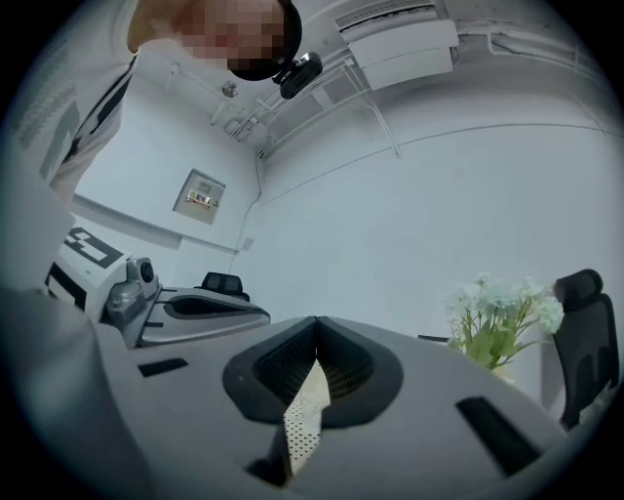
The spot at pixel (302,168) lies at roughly 137.6 cm from the camera.
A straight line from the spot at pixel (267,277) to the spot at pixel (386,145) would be 142.7 cm long.
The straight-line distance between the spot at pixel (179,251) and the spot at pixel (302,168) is 143.9 cm.
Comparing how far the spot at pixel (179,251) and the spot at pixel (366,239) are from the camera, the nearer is the spot at pixel (366,239).
